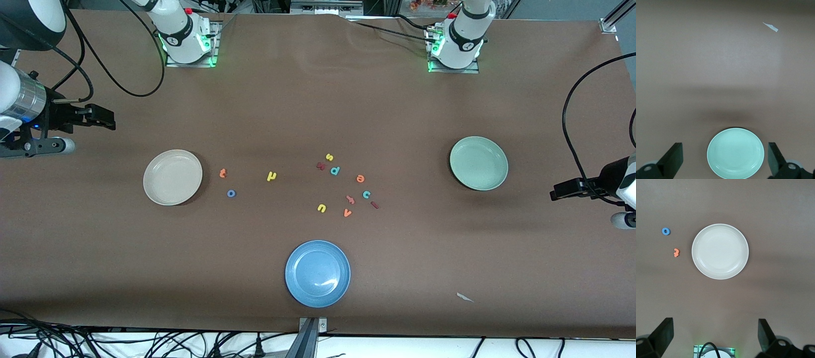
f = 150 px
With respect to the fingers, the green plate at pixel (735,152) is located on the right.
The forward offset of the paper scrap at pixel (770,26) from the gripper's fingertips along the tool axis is 32.3 cm.
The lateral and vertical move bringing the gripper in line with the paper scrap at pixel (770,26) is 12.5 cm to the right and 24.3 cm up.
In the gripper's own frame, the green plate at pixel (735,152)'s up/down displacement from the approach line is 19.1 cm down.
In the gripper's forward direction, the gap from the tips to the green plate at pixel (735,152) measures 33.8 cm.
